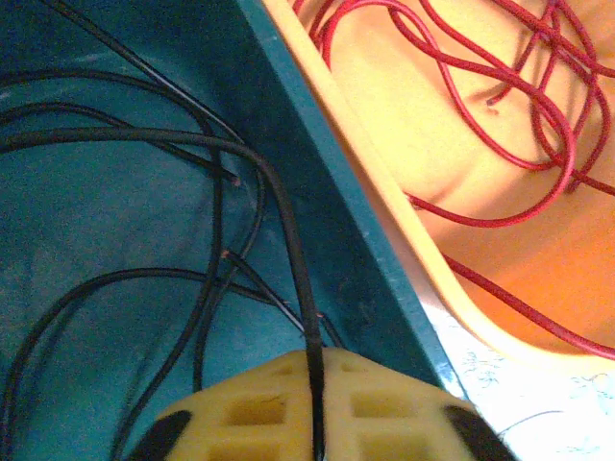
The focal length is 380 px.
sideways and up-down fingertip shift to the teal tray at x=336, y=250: right 0.2 in; up 0.7 in
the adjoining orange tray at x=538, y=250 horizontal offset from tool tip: right 3.9 in
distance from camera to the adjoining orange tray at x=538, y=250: 6.5 in
